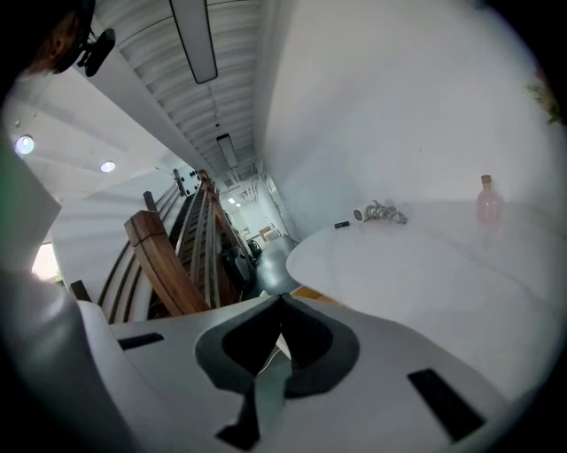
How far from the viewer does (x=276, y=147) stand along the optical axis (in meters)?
1.63

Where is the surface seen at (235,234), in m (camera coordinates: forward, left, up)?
(2.698, 0.983, -0.095)

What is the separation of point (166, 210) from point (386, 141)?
13.261ft

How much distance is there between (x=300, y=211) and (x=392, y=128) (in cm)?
161.9

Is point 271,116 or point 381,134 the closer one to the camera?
point 381,134

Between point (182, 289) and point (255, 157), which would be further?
point (255, 157)

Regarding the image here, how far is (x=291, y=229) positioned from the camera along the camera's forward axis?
10.339 ft

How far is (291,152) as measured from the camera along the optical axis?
53.57 inches

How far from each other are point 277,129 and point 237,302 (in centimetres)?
214.8

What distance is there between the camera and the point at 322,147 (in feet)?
2.86

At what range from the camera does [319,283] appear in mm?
331

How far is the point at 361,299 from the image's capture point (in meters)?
0.22

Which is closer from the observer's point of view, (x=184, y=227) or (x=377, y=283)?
(x=377, y=283)

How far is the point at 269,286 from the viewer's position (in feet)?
6.22

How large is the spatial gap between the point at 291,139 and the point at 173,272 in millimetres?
1455

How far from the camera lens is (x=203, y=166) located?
2295mm

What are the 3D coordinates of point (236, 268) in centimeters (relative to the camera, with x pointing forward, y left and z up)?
(190.3, 67.9, -58.4)

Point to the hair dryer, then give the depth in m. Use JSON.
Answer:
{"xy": [361, 213], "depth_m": 0.539}
